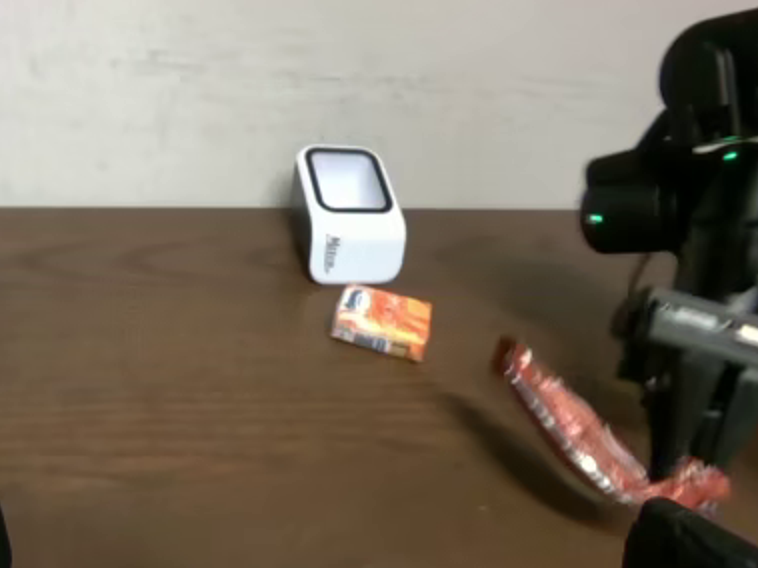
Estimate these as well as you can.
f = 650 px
If this image were projected onto a thin screen and watched from behind the screen, would the red-orange candy wrapper near (603, 463) appear to the right or left of the small orange packet near (381, 317)? Left
Going from the top of the image toward the bottom, which do you get to later: the small orange packet near (381, 317) or the red-orange candy wrapper near (603, 463)? The red-orange candy wrapper
